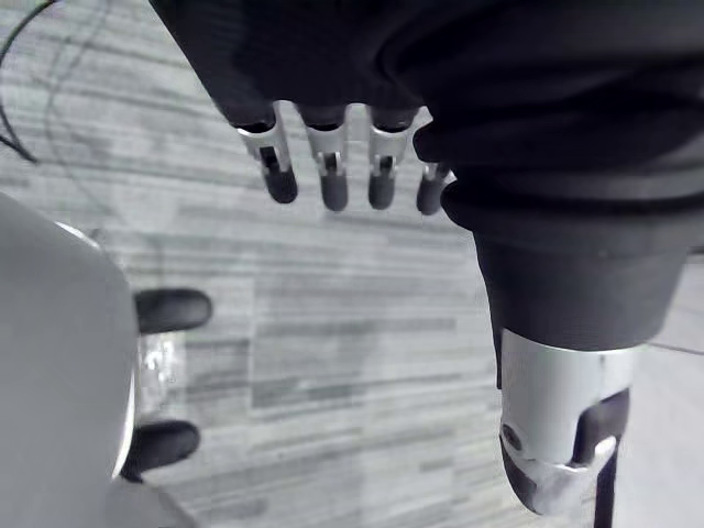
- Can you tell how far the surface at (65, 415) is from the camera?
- Roughly 0.167 meters.
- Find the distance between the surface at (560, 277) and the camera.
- 0.061 meters, roughly.
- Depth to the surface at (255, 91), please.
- I'd say 0.086 meters.
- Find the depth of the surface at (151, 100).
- Around 0.551 meters.
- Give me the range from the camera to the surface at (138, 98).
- The depth is 0.544 meters.
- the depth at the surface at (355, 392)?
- 0.718 meters from the camera.
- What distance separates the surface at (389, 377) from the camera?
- Looks like 0.756 meters.
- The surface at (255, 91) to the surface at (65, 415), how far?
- approx 0.187 meters
